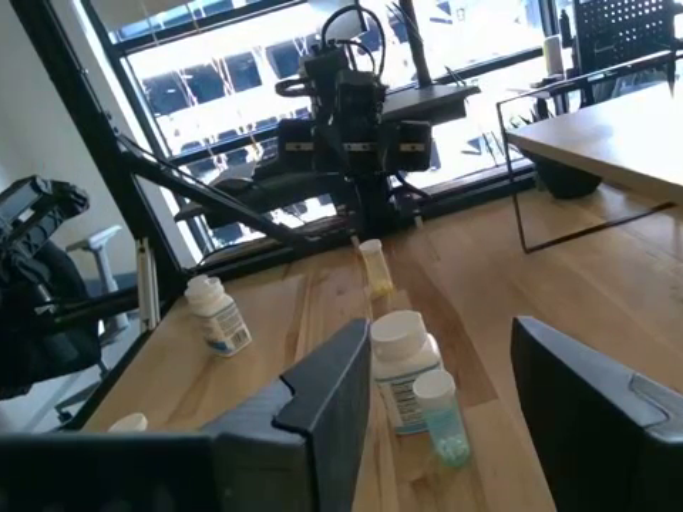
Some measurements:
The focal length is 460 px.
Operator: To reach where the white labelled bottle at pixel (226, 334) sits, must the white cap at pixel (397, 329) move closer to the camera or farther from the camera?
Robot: farther
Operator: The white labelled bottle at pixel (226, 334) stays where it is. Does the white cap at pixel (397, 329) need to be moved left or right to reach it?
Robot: left
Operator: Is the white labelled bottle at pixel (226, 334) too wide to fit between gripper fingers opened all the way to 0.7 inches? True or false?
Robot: true
